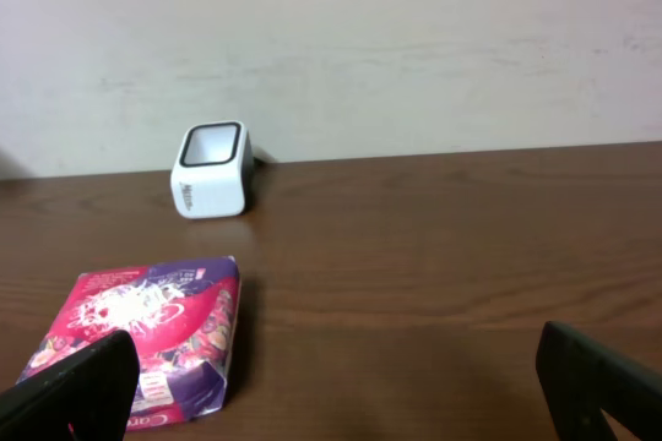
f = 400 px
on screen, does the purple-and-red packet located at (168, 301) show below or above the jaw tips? above
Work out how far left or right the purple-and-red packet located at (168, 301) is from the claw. 11.3 centimeters to the left
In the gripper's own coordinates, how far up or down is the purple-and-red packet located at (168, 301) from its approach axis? 9.6 centimeters down
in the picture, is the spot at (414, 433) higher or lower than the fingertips lower
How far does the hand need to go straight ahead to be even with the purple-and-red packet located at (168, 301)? 15.4 centimeters
